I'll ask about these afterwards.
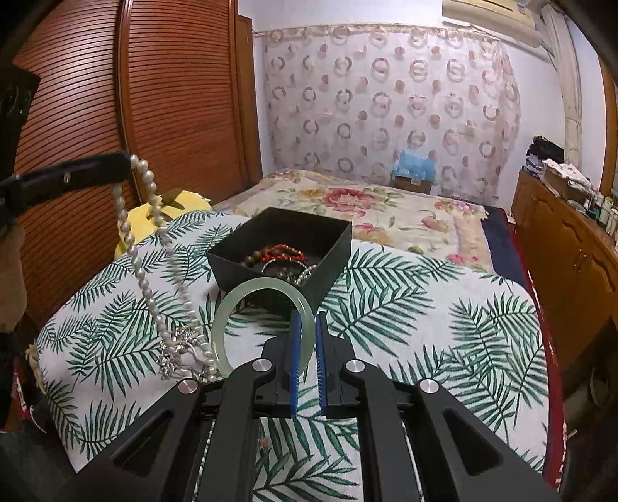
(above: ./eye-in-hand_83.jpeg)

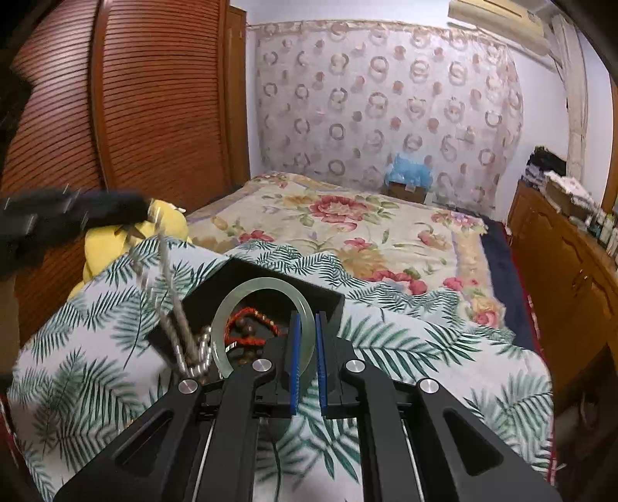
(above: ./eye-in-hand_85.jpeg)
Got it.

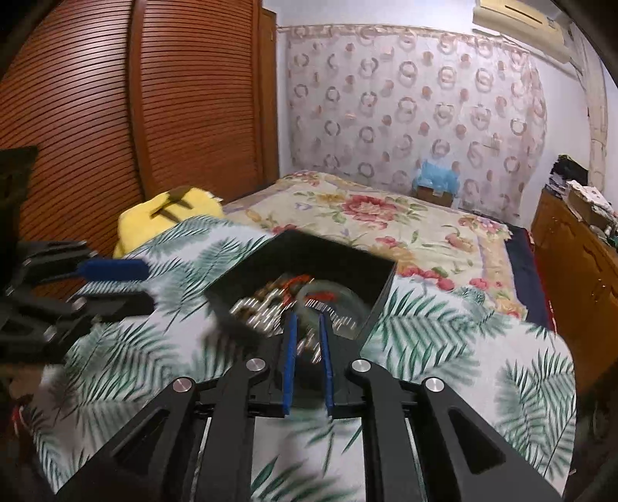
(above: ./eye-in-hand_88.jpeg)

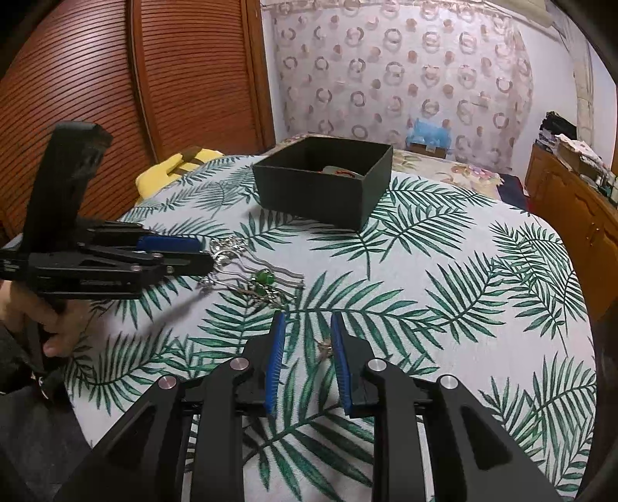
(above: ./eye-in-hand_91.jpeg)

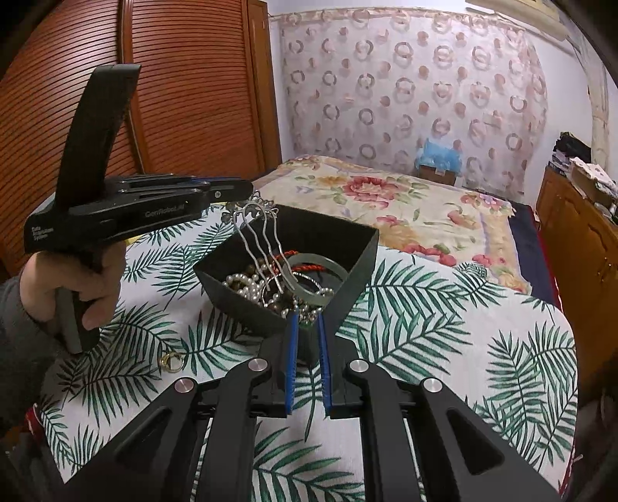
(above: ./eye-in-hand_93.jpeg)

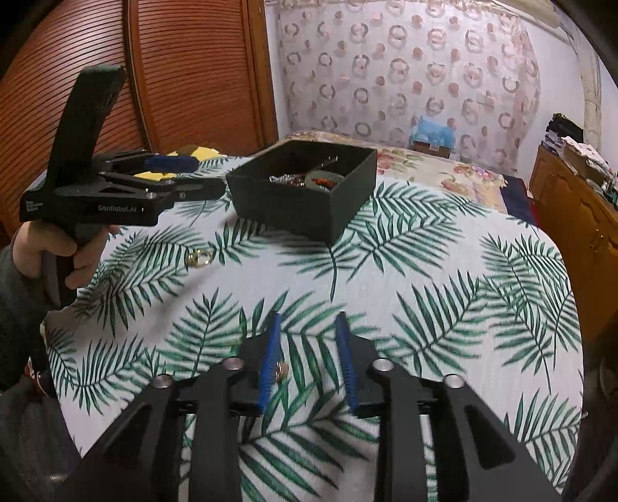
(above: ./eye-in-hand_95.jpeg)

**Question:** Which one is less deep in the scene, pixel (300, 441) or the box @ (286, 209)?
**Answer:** pixel (300, 441)

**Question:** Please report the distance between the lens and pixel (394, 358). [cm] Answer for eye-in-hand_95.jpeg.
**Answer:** ~13.8 centimeters

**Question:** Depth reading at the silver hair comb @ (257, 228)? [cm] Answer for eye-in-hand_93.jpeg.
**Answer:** ~25.8 centimeters

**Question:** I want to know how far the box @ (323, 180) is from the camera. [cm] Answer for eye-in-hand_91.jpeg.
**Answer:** ~21.0 centimeters

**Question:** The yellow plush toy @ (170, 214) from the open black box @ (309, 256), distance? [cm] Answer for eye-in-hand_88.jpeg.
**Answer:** ~56.4 centimeters

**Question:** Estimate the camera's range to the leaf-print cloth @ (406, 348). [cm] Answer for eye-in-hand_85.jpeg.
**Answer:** ~21.3 centimeters

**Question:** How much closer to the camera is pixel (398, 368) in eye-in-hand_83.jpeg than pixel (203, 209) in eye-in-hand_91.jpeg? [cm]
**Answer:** 11.3 centimeters

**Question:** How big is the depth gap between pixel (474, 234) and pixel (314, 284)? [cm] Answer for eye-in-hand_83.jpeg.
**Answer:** ~66.0 centimeters

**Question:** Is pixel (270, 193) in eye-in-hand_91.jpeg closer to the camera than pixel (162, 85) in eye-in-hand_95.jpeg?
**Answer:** yes

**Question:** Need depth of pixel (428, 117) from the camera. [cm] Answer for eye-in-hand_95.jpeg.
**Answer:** ~151.1 centimeters

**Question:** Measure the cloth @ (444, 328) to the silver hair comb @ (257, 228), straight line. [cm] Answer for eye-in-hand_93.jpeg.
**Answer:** ~21.9 centimeters

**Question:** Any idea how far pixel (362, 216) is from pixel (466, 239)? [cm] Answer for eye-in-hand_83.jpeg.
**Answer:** ~48.8 centimeters

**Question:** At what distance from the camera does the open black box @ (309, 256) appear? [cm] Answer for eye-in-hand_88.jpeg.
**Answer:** ~26.3 centimeters

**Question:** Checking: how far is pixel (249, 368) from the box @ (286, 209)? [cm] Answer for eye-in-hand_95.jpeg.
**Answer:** ~16.6 centimeters

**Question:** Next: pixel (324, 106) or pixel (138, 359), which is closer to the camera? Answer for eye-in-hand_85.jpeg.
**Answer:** pixel (138, 359)

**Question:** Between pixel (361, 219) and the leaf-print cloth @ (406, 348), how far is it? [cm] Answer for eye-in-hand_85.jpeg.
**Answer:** ~87.6 centimeters

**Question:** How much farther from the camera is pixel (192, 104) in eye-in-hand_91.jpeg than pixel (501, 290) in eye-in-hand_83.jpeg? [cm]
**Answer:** 56.9 centimeters

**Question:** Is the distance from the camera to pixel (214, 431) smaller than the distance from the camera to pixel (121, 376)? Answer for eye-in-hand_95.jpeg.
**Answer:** yes

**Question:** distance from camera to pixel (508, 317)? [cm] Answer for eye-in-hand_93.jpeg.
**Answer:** ~17.9 centimeters

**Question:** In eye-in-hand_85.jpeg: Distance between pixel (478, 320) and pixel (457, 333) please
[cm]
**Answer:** ~47.2 centimeters

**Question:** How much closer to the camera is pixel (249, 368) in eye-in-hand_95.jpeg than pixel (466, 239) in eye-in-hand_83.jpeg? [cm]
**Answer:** 77.8 centimeters

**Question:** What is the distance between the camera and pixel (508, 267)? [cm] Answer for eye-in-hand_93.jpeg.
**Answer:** ~60.2 centimeters

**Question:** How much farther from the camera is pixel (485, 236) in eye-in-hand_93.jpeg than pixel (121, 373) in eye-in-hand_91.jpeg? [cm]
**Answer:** 61.5 centimeters

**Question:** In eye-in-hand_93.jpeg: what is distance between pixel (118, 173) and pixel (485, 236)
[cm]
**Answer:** ~144.1 centimeters

